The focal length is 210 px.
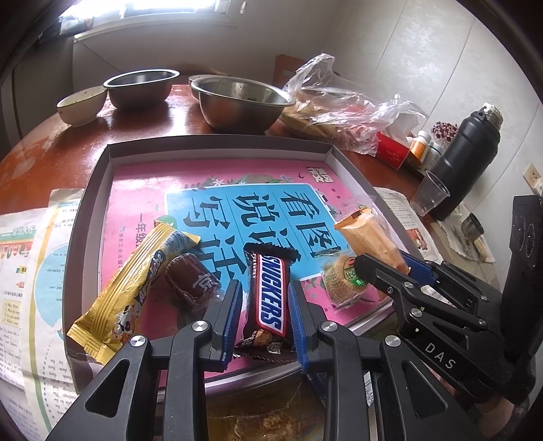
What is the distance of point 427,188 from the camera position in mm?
293

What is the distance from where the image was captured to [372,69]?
2.421ft

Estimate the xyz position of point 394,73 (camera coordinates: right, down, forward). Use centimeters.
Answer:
(61.0, -76.3, 64.3)

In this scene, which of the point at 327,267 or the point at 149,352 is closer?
the point at 149,352

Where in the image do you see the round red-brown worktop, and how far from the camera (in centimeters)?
(143, 122), 27.7 centimeters

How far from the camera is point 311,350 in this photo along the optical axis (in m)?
0.069

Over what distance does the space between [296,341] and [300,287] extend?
0.035 metres

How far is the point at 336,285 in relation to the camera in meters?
0.150

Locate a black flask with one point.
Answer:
(465, 156)

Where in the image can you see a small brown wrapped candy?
(192, 285)

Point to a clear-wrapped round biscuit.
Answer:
(343,280)

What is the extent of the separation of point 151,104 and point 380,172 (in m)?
0.488

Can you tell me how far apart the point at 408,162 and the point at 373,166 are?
0.547ft

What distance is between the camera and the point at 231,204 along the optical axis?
0.636 ft

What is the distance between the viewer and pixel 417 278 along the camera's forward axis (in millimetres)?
138

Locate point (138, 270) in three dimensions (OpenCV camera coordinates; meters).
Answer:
(-0.070, 0.020, 0.097)

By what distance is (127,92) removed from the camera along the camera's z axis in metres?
0.251

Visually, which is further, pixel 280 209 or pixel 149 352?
pixel 280 209

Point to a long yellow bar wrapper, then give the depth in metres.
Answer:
(136, 288), 0.090 metres

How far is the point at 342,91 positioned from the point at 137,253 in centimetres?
42.2

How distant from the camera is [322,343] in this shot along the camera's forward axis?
72 millimetres

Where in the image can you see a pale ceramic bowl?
(81,105)

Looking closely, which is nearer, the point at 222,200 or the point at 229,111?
the point at 222,200
